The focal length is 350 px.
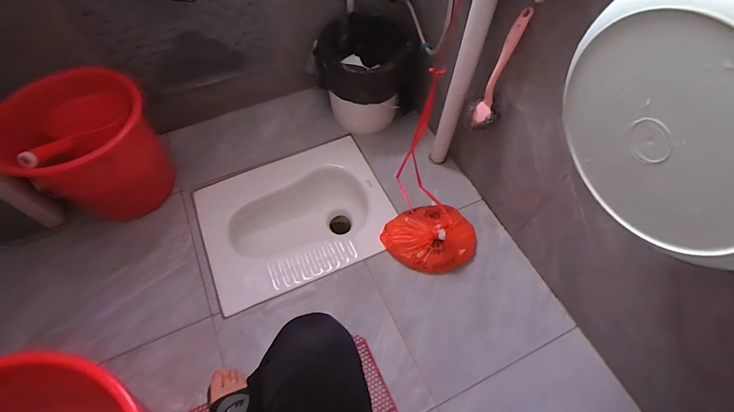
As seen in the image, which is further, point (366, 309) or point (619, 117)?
point (366, 309)

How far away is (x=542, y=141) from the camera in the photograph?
0.740 meters

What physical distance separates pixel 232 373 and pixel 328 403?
0.402 m

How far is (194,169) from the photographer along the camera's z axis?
1.048m

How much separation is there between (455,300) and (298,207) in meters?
0.535

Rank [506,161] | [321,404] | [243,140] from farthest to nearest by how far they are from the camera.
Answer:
[243,140], [506,161], [321,404]

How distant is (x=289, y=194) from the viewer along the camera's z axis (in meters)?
1.066

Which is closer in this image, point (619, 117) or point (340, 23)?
point (619, 117)

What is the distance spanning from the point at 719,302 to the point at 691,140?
1.363ft

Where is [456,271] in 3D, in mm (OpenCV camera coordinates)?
(235, 172, 916)

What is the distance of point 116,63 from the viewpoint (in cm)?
104.5

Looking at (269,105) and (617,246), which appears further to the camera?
(269,105)

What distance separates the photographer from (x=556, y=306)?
2.832 ft

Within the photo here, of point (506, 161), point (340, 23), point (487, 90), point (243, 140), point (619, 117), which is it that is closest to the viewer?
point (619, 117)

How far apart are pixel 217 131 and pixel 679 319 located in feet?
4.005

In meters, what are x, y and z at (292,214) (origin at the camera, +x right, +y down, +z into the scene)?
(-0.231, 0.025, 1.076)

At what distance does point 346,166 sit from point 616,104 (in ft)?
2.619

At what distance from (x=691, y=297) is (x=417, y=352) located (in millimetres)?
524

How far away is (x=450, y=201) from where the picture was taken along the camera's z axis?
41.65 inches

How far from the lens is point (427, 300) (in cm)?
88.1

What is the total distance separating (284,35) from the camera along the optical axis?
119.9cm

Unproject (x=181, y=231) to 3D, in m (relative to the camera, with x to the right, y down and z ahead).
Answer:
(-0.506, 0.070, 0.949)

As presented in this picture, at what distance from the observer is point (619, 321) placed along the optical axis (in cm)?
74.4
